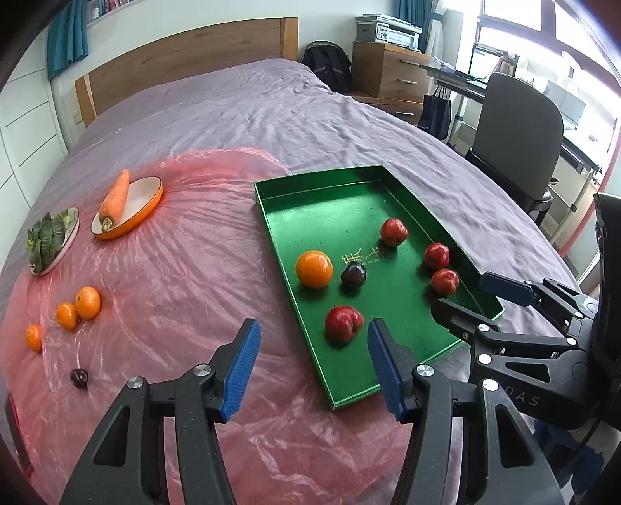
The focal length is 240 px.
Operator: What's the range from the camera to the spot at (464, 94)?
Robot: 87.4 centimetres
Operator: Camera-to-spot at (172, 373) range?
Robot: 18.0 centimetres
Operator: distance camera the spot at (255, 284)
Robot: 25.0 centimetres
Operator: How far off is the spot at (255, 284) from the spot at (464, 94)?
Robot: 146.7 centimetres
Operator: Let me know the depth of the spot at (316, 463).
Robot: 13.8 centimetres
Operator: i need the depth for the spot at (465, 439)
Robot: 5.5 centimetres
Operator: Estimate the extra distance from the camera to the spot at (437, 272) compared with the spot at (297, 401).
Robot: 6.5 centimetres
